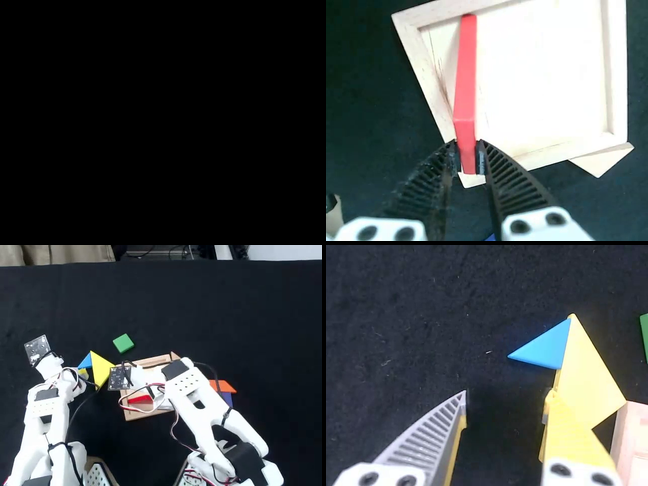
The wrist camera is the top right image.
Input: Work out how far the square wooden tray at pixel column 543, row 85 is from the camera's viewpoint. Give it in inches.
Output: 5.9
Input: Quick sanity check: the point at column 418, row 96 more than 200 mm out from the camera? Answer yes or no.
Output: no
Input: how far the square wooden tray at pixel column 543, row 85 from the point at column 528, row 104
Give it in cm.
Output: 1.5
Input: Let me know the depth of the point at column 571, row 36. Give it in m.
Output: 0.138
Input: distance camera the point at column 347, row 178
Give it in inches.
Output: 6.4
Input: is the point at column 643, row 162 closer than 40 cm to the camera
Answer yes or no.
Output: yes
